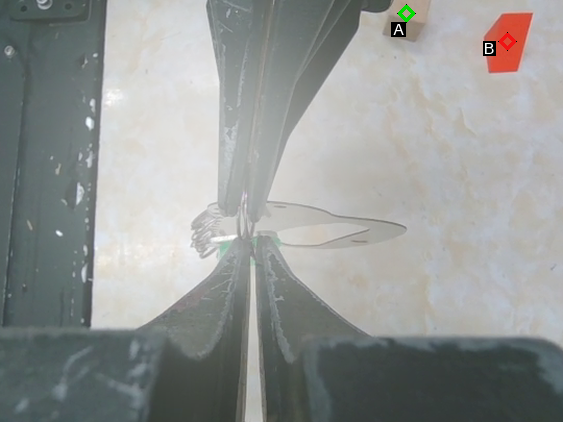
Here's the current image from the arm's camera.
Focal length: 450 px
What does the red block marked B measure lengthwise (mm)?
approx. 49 mm
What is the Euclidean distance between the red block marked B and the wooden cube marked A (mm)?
approx. 88 mm
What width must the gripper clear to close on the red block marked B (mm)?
approx. 32 mm
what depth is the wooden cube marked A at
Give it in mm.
approx. 366 mm
